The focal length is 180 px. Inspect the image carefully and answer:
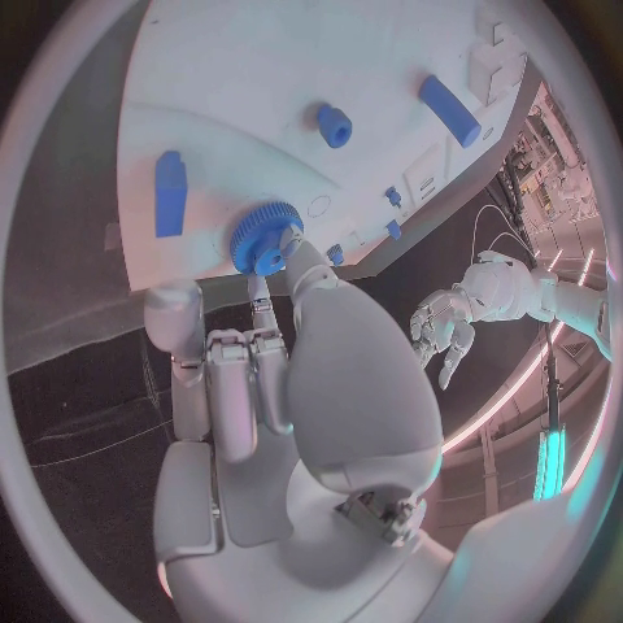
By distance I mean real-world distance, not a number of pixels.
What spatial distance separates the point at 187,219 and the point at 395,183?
0.203m

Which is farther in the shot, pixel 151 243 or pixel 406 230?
pixel 406 230

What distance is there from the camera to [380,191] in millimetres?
167

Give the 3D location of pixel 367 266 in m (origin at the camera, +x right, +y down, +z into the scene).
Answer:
(0.183, -0.105, 0.487)

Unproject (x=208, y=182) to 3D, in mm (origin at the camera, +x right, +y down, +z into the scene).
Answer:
(-52, -56, 76)

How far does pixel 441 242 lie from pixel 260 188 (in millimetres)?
809

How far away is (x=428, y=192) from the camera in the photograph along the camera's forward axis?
0.672ft

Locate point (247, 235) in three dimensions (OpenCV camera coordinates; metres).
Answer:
(-0.039, -0.041, 0.110)

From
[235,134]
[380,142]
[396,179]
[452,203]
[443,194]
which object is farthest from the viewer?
[452,203]

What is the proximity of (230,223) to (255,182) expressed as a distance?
0.031 m

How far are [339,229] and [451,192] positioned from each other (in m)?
0.312

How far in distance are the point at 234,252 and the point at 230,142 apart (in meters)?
0.063

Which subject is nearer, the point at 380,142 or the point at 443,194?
the point at 380,142

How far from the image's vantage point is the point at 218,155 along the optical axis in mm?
67

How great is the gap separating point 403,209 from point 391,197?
0.294 ft

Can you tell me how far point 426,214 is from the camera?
1.060ft

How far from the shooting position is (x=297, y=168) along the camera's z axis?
0.100m

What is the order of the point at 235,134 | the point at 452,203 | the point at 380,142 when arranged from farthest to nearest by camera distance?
the point at 452,203 → the point at 380,142 → the point at 235,134

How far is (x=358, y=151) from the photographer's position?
0.091 meters

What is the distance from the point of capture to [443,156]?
14.1 cm

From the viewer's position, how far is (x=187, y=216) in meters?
0.084

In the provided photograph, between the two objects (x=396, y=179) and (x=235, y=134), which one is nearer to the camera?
(x=235, y=134)

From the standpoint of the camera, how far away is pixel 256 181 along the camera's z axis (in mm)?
93
